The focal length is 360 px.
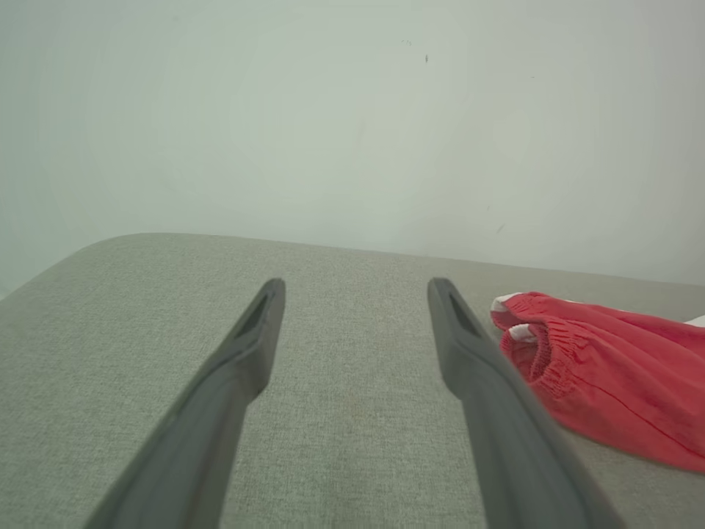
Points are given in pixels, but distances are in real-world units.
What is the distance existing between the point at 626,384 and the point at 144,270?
0.429m

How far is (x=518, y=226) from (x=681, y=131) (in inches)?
11.55

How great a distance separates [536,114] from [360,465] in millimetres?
575

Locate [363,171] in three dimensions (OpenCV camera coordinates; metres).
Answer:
(0.019, -0.153, 0.591)

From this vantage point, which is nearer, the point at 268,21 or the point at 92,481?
the point at 92,481

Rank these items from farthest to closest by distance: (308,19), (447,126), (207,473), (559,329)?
(447,126) > (308,19) > (559,329) > (207,473)

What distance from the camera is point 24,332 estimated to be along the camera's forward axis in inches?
10.74

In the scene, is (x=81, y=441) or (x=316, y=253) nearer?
(x=81, y=441)

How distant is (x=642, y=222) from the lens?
0.628m

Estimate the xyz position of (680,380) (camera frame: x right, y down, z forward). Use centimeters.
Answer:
(21.7, 7.7, 22.2)

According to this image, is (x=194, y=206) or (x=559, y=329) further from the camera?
(x=194, y=206)

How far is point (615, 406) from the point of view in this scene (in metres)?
0.217

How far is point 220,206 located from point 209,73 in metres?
0.203

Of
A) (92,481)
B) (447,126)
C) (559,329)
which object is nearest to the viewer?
(92,481)

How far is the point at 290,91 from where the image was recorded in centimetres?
54.4

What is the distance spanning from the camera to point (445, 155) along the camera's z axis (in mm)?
581

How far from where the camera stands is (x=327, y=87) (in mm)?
542

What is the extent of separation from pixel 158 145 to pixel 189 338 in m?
0.433

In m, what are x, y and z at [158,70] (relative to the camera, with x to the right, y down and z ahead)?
(-0.291, -0.293, 0.533)

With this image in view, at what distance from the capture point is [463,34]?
51.4 cm

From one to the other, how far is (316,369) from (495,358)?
196 millimetres

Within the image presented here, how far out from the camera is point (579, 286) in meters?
0.435

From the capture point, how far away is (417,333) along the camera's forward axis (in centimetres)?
30.3
